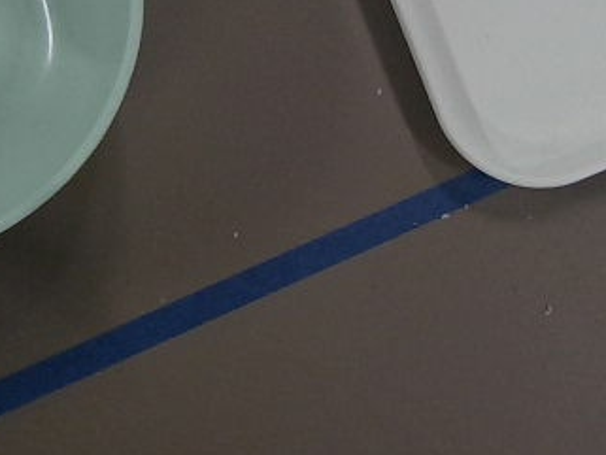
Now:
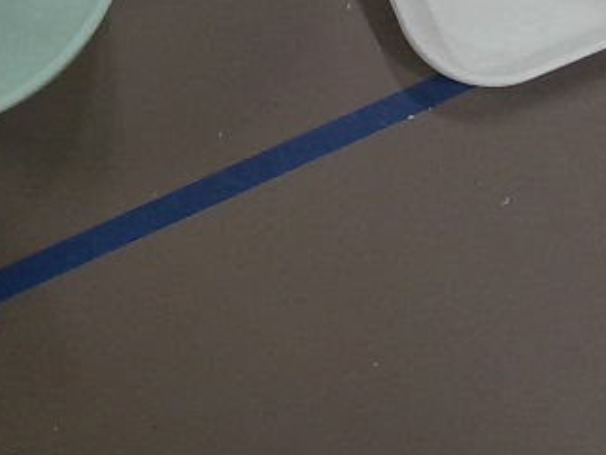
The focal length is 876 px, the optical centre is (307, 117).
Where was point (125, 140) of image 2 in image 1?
[131, 240]
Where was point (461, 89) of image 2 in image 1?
[501, 187]
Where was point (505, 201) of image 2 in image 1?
[547, 310]
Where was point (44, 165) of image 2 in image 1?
[42, 267]
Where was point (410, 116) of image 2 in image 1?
[444, 214]
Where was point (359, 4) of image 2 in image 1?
[391, 90]
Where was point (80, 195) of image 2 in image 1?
[81, 301]
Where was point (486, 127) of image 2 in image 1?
[528, 227]
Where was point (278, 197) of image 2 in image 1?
[298, 304]
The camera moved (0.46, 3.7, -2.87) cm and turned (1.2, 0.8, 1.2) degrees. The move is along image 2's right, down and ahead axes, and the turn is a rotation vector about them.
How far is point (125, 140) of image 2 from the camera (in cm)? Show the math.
Same point in image 1: (131, 240)
Lens distortion: small
With the camera's turn undone = (131, 240) rotated by (-1.2, -0.8, -1.2) degrees = (120, 263)
Shift in y = 263 - 140 = 123 px
Pixels from centre = 263 - 117 = 146 px
Depth = (focal length × move down - pixels from centre × move ahead) / shift = (876 × 3.7 - 146 × (-2.87)) / 123 = (3241.2 - (-419.02)) / 123 = 3660.22 / 123 = 29.8 cm
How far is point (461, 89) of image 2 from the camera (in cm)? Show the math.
Same point in image 1: (501, 187)
Lens distortion: small
With the camera's turn undone = (501, 187) rotated by (-1.2, -0.8, -1.2) degrees = (490, 201)
Shift in y = 201 - 89 = 112 px
Pixels from centre = 201 - 117 = 84 px
Depth = (focal length × move down - pixels from centre × move ahead) / shift = (876 × 3.7 - 84 × (-2.87)) / 112 = (3241.2 - (-241.08)) / 112 = 3482.28 / 112 = 31.1 cm
